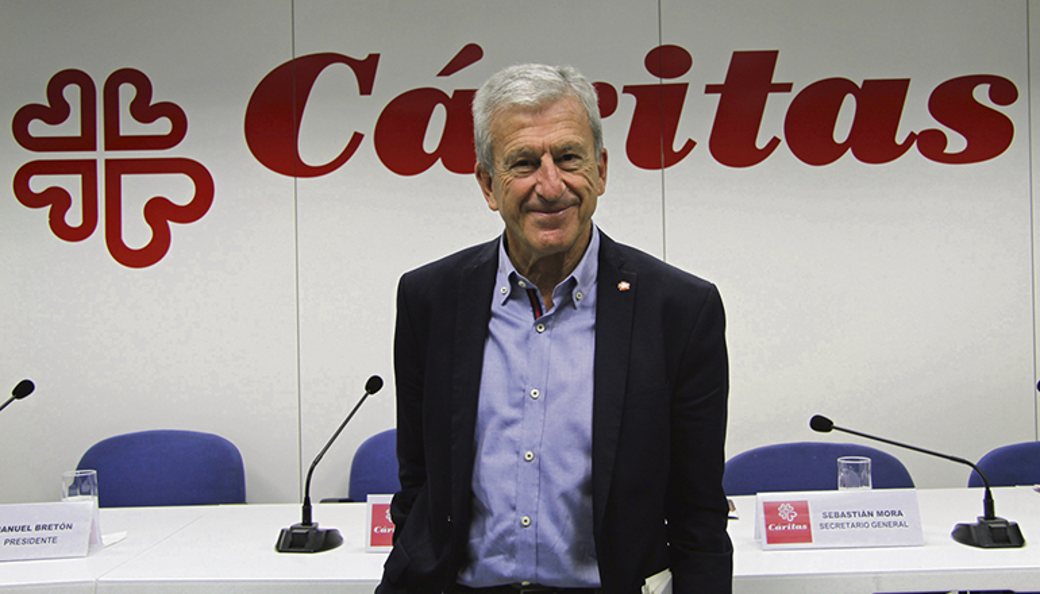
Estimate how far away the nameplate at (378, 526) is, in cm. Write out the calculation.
Edge pixels: (380, 494), (380, 551)
Actual size: about 15.7 cm
Size in the image = 551 - 494 = 57 px
Focal length: about 760 px
Depth = focal length * actual size / size in the image = 760 * 15.7 / 57 = 209.3 cm
